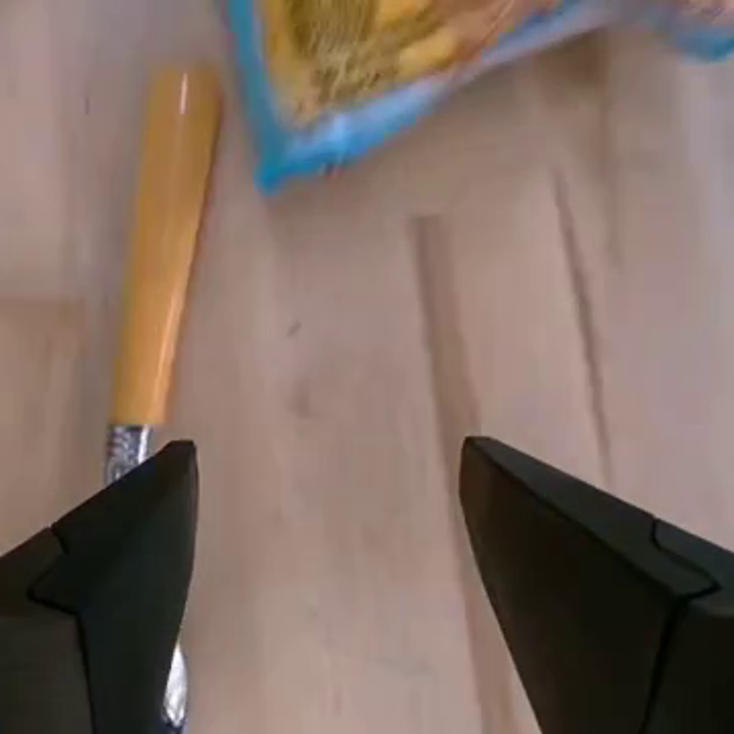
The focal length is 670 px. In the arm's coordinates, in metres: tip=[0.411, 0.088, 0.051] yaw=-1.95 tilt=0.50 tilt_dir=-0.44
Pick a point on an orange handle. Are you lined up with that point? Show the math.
Orange handle: pixel (184, 109)
Spot straight below the gripper: (314, 468)
Error right in the picture ~ -0.035 m
Error up in the picture ~ 0.093 m
Picture right, in the arm's axes = (cos(yaw), sin(yaw)) = (cos(-1.95), sin(-1.95)) = (-0.370, -0.929)
Picture up, in the arm's axes = (-sin(yaw), cos(yaw)) = (0.929, -0.370)
Move = error right * picture right + error up * picture up = -0.035 * (-0.370, -0.929) + 0.093 * (0.929, -0.370) = (0.099, -0.002) m
New position = tip + move = (0.411, 0.088) + (0.099, -0.002) = (0.510, 0.086) m
Distance to move = sqrt(0.099**2 + (-0.002)**2) = 0.099 m
Lined up (within 0.02 m)? 0.099 >= 0.02, so no
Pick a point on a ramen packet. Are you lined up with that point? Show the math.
Ramen packet: pixel (351, 64)
Spot straight below the gripper: (314, 468)
Error right in the picture ~ 0.003 m
Error up in the picture ~ 0.082 m
Picture right, in the arm's axes = (cos(yaw), sin(yaw)) = (cos(-1.95), sin(-1.95)) = (-0.370, -0.929)
Picture up, in the arm's axes = (-sin(yaw), cos(yaw)) = (0.929, -0.370)
Move = error right * picture right + error up * picture up = 0.003 * (-0.370, -0.929) + 0.082 * (0.929, -0.370) = (0.075, -0.033) m
New position = tip + move = (0.411, 0.088) + (0.075, -0.033) = (0.486, 0.055) m
Distance to move = sqrt(0.075**2 + (-0.033)**2) = 0.082 m
Lined up (within 0.02 m)? 0.082 >= 0.02, so no
